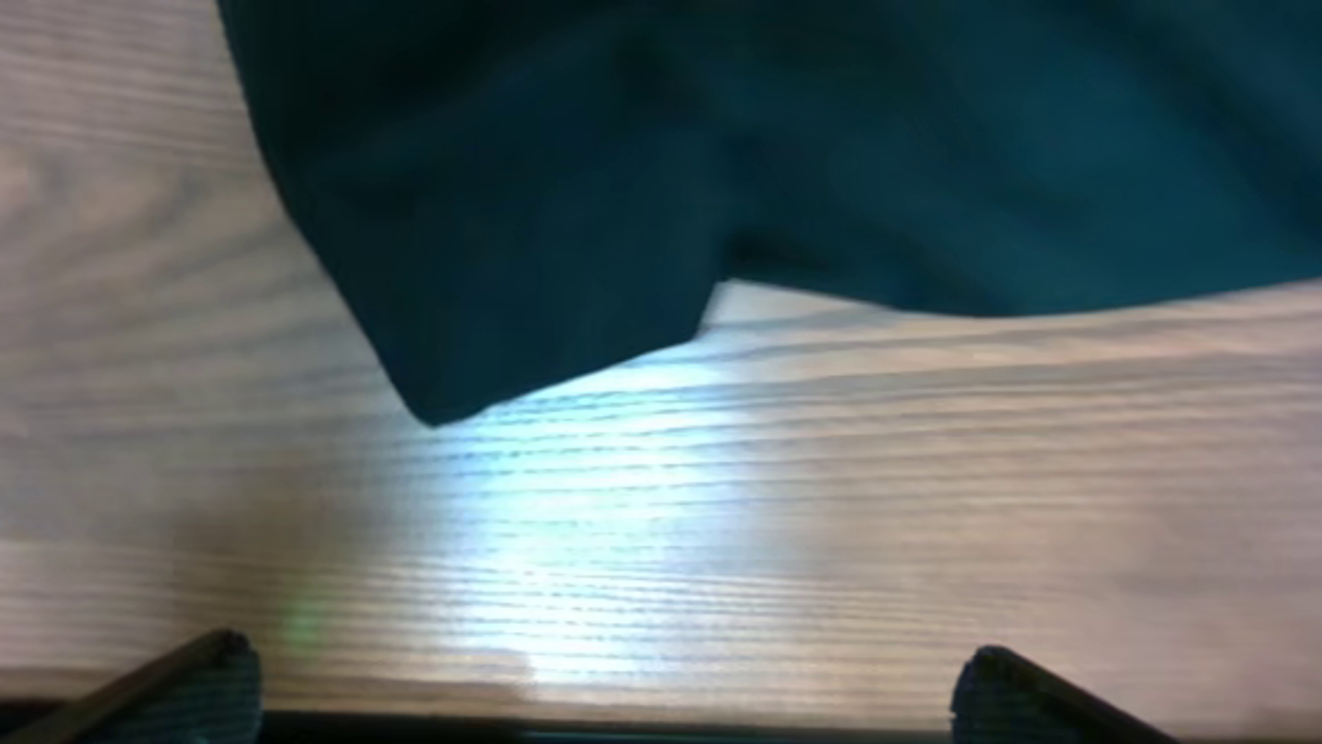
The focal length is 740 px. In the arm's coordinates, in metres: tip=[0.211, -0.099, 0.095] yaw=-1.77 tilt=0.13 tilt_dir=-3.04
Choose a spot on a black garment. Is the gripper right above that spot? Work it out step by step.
Black garment: at (551, 160)
Spot straight below the gripper: (594, 313)
Offset right in the picture ~ -0.009 m
Offset up in the picture ~ 0.038 m
Picture right, in the arm's axes = (cos(yaw), sin(yaw)) = (cos(-1.77), sin(-1.77)) = (-0.198, -0.980)
Picture up, in the arm's axes = (-sin(yaw), cos(yaw)) = (0.980, -0.198)
Move = offset right * picture right + offset up * picture up = -0.009 * (-0.198, -0.980) + 0.038 * (0.980, -0.198) = (0.039, 0.001) m
Target = tip + move = (0.211, -0.099) + (0.039, 0.001) = (0.250, -0.098) m
Distance to move = sqrt(0.039**2 + 0.001**2) = 0.039 m
Lined up (within 0.02 m)? 0.039 >= 0.02, so no
